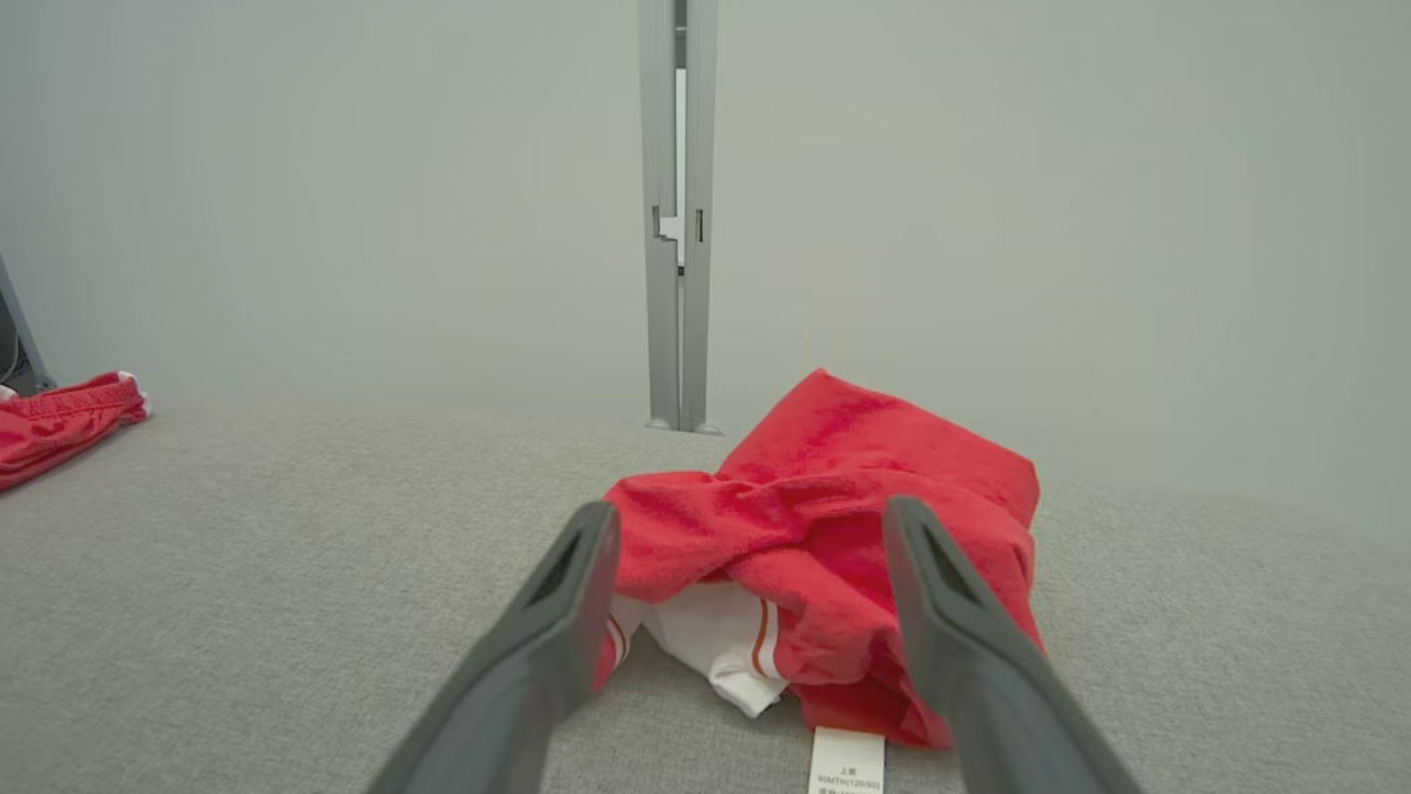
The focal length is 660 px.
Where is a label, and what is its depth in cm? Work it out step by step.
Position in the image: (846, 774)
Edges: (810, 771), (883, 779)
Size in pixels = sqrt((883 - 810)**2 + (779 - 771)**2) = 73 px
Real size ~ 2.6 cm
Distance from the camera = focal length * real size / size in pixels = 660 * 2.6 / 73 = 23.5 cm
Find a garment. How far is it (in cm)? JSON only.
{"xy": [807, 523], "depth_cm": 25.1}
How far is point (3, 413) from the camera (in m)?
0.414
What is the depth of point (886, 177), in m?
0.706
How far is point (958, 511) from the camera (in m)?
0.237
